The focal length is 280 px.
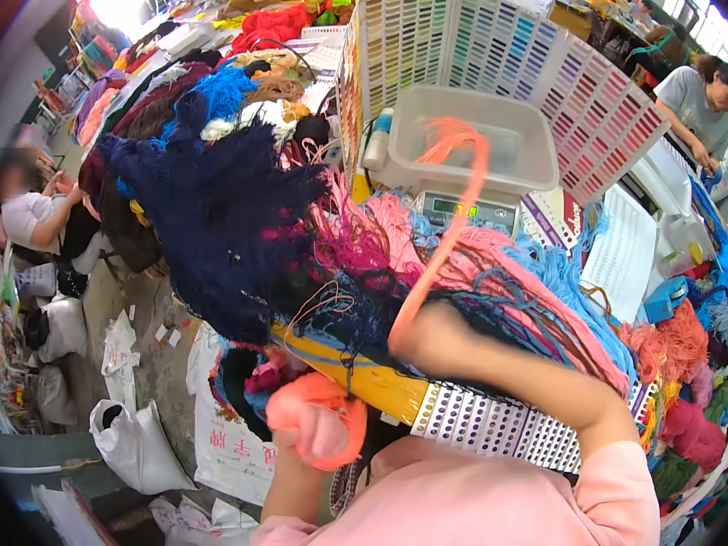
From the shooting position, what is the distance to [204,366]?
1.05 m

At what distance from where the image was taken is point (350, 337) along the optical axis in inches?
17.58

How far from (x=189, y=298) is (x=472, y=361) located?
1.391 feet

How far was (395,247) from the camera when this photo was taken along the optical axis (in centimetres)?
44.2

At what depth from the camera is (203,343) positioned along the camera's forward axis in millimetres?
1082

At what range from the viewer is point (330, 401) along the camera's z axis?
14.11 inches

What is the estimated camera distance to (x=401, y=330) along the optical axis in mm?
343

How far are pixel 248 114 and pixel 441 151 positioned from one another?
342 millimetres

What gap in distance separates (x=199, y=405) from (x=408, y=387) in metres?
1.08

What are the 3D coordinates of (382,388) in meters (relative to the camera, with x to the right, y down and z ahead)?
(0.030, 0.192, 0.438)

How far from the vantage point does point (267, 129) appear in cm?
37.7

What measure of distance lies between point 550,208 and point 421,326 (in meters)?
0.38

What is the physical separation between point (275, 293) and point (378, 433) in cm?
32.2

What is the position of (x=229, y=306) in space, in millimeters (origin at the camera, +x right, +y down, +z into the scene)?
(-216, 55, 411)

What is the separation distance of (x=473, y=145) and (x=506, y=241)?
0.18m

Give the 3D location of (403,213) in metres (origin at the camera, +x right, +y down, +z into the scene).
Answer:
(0.065, -0.099, 0.455)

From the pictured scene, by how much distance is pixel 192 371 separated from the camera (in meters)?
1.05

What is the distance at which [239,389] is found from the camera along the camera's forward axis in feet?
2.54
